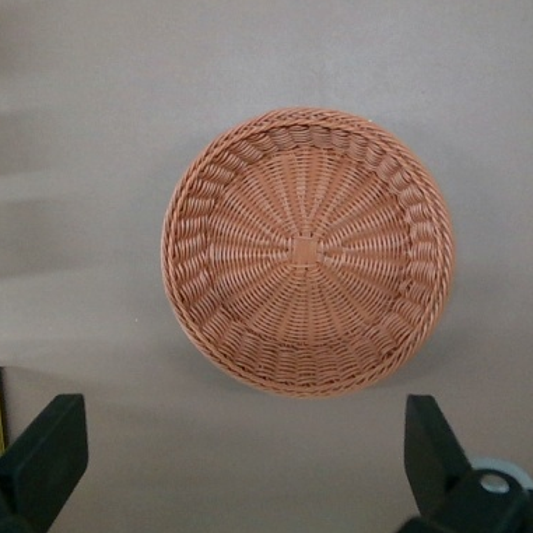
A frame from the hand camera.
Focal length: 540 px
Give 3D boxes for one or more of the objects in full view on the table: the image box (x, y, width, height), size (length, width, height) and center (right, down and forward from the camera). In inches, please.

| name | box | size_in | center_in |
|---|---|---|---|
| round wicker basket | [162, 108, 291, 289] | [11.1, 11.0, 2.3] | [1.6, -0.5, 22.2] |

